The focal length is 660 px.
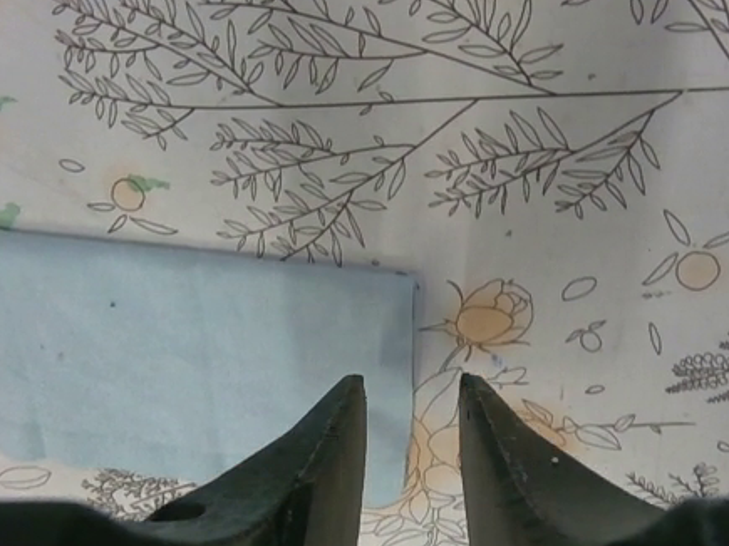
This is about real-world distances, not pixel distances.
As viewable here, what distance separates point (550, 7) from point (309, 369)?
0.332 feet

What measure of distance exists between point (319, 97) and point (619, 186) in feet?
0.217

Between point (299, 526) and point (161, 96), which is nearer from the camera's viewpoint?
point (299, 526)

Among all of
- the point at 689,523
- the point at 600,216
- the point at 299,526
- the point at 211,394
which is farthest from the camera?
the point at 211,394

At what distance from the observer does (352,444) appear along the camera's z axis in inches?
4.65

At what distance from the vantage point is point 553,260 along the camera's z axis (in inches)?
5.71

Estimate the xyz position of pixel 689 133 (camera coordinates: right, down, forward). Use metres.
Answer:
(0.065, -0.028, 0.129)

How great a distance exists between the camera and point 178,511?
0.245 feet

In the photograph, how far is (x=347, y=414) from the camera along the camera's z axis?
0.117m

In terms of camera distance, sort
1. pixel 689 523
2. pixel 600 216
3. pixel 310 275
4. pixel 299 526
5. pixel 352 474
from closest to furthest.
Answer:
pixel 689 523 < pixel 299 526 < pixel 352 474 < pixel 600 216 < pixel 310 275

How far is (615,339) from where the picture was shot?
5.86 inches

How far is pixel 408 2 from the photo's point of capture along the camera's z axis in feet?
0.431

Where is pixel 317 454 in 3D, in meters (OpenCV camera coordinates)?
(-0.007, 0.027, 0.096)

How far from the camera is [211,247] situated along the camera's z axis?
0.534 feet

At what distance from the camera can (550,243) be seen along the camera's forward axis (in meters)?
0.144

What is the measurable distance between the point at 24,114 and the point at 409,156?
91mm

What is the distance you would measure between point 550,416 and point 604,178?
6.2 centimetres

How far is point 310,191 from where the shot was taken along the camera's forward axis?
0.497 feet

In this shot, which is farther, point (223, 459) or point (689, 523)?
point (223, 459)

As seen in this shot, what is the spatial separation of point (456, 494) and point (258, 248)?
0.086 m

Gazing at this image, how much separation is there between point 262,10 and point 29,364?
11.9 cm

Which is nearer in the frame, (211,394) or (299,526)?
(299,526)

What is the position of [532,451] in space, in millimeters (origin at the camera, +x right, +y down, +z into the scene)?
(25, 26, 94)
